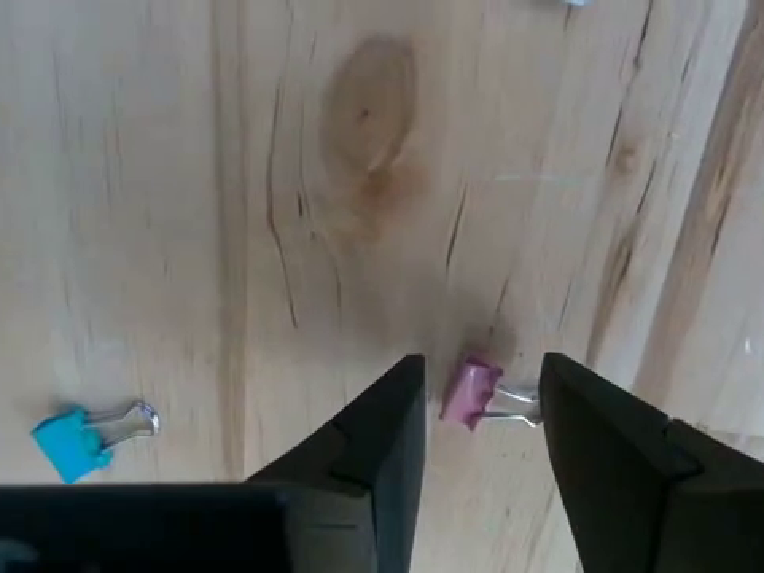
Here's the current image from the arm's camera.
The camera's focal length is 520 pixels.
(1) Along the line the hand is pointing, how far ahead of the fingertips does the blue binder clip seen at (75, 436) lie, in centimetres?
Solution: 0.5 centimetres.
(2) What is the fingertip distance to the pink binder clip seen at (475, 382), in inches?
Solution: 0.3 inches.
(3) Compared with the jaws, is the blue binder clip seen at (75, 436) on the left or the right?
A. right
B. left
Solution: B
